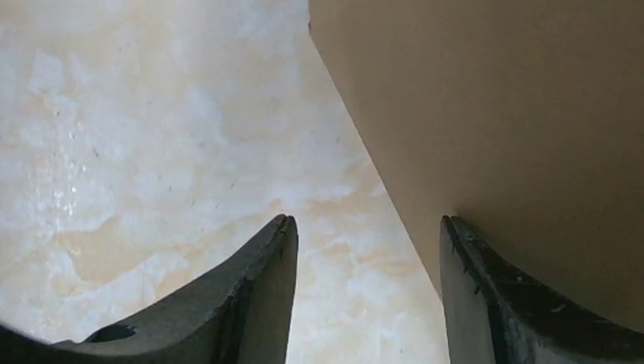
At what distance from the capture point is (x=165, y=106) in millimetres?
242

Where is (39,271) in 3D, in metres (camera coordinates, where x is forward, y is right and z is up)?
(0.250, -0.123, -0.039)

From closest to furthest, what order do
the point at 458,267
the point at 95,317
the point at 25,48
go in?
1. the point at 458,267
2. the point at 25,48
3. the point at 95,317

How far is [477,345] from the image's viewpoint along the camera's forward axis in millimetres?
95

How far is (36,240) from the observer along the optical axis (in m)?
0.248

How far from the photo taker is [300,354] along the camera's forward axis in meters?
0.265

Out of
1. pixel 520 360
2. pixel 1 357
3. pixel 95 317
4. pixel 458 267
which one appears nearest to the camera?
pixel 1 357

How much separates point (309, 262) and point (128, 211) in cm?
8.3

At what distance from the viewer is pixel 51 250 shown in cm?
24.9

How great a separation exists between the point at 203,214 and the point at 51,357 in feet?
0.695

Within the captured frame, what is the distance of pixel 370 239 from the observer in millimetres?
258

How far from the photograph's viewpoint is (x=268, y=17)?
0.238 metres

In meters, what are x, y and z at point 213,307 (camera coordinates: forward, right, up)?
(0.087, -0.017, -0.019)

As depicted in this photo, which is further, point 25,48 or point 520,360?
point 25,48

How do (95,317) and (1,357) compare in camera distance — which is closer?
(1,357)

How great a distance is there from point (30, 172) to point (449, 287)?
0.195m

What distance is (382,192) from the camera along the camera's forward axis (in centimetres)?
25.4

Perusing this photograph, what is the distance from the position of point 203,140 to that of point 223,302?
164 millimetres

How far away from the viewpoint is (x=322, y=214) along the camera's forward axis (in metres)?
0.254

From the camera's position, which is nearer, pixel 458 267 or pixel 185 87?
pixel 458 267

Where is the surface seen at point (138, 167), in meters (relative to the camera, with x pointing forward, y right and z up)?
(0.245, -0.079, 0.007)

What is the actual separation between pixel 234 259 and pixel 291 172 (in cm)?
13.9

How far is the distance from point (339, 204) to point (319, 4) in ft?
0.293
